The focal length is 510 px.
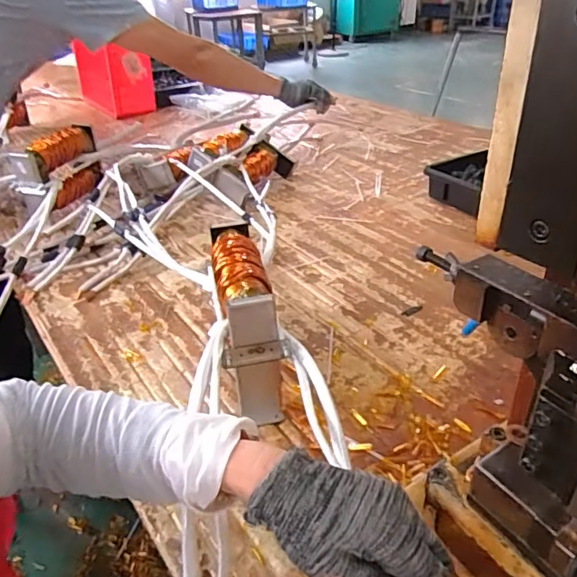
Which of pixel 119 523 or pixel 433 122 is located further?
pixel 433 122

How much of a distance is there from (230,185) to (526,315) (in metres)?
0.753

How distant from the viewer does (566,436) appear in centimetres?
27.7

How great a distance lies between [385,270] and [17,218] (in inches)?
29.76

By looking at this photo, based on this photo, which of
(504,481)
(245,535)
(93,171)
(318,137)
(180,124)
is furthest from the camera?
(180,124)

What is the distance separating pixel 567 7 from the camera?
1.204 feet

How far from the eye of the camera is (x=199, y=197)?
3.519 ft

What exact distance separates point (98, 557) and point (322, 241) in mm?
886

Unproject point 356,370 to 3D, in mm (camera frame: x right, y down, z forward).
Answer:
(85, 102, 639)

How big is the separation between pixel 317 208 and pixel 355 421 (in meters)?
0.566

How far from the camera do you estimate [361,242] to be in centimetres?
91.7

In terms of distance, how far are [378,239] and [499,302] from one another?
0.581 meters

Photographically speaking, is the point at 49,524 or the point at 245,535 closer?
the point at 245,535

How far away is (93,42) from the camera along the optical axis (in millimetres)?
977

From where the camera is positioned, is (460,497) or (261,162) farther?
(261,162)

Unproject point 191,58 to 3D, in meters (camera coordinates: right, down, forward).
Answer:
(-0.205, -0.489, 1.093)

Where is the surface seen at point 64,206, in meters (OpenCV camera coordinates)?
(-0.449, -0.165, 1.034)

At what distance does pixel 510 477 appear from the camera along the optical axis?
14.03 inches

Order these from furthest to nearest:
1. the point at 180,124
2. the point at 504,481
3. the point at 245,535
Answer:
the point at 180,124
the point at 245,535
the point at 504,481

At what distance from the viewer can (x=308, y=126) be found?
139.4cm

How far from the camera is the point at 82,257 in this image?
89.5 centimetres

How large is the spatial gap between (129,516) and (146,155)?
0.851 m

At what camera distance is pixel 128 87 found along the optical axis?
1.609m
